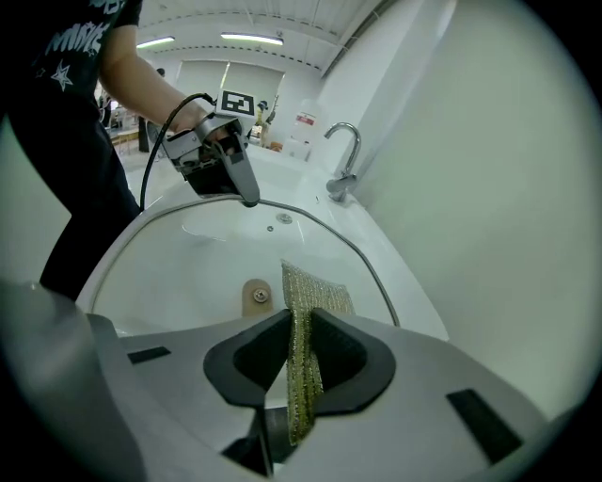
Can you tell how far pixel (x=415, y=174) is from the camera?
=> approx. 39.9 cm
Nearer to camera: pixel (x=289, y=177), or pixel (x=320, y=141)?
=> pixel (x=289, y=177)
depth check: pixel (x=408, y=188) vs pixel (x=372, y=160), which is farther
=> pixel (x=372, y=160)
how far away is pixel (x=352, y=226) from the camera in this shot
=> approx. 39.8 cm
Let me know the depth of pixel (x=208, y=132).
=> approx. 13.5 cm
